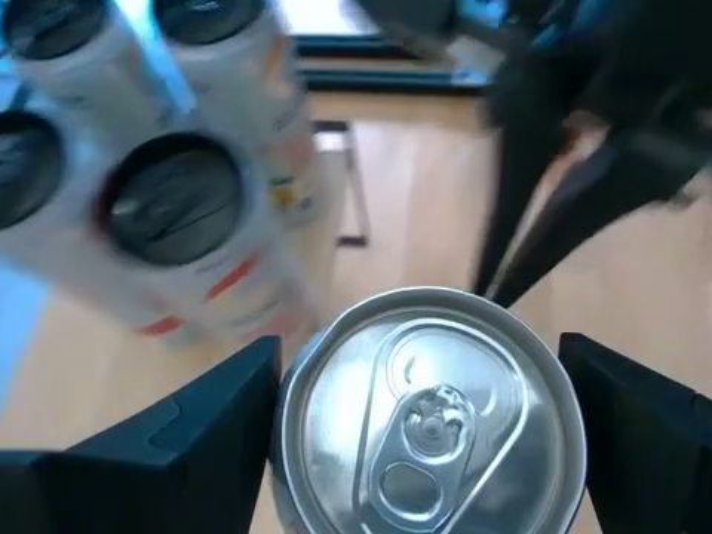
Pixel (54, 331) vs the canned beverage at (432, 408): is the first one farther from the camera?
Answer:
Yes.
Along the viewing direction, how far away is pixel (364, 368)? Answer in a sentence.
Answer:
The depth at pixel (364, 368) is 90 mm.
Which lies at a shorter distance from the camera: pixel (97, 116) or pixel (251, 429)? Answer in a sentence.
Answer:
Weighing pixel (97, 116) against pixel (251, 429) for camera distance, the nearer is pixel (251, 429).
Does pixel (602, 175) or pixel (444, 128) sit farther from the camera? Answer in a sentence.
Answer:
Between pixel (602, 175) and pixel (444, 128), the more distant from the lens is pixel (444, 128).
